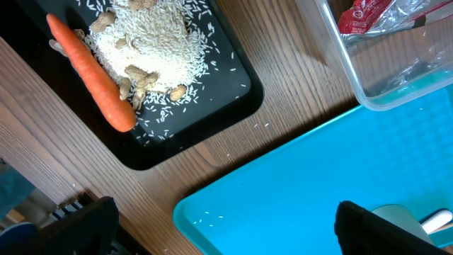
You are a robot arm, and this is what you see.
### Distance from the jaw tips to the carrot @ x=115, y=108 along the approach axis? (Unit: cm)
17 centimeters

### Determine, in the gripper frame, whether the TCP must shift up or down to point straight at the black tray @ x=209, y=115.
down

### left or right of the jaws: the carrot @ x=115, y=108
left

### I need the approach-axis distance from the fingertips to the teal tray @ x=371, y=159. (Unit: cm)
19 centimeters

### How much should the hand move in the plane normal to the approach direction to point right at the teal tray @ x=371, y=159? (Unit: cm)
right: 20 centimeters, then down: 10 centimeters

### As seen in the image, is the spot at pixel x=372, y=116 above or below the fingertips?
above

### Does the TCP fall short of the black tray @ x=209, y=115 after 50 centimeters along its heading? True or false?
false

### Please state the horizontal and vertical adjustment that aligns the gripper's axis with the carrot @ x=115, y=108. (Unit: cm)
left: 12 centimeters, then down: 2 centimeters

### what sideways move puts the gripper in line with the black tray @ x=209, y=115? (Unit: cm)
left: 2 centimeters

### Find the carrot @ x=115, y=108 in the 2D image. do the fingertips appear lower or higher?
lower

